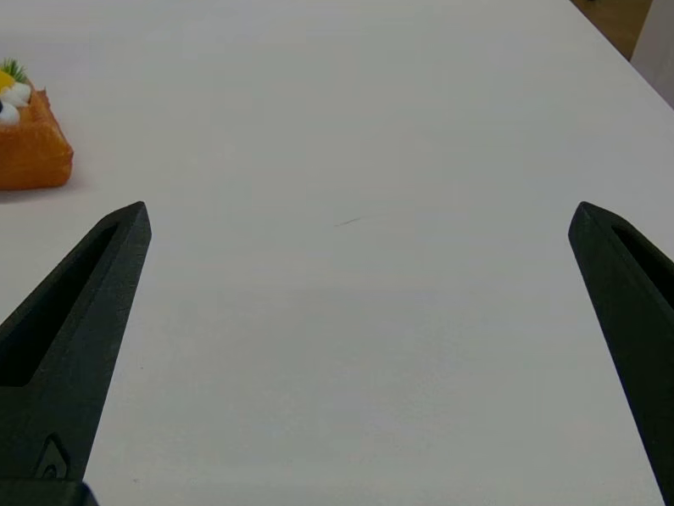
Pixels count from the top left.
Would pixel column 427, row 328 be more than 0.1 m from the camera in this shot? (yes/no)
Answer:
yes
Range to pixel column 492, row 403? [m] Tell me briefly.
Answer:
About 0.259 m.
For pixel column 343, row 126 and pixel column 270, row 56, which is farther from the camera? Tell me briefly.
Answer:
The more distant is pixel column 270, row 56.
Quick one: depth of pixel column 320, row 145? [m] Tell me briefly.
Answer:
0.373 m, roughly.
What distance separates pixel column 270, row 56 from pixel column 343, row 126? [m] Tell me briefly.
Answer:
Looks like 0.114 m.
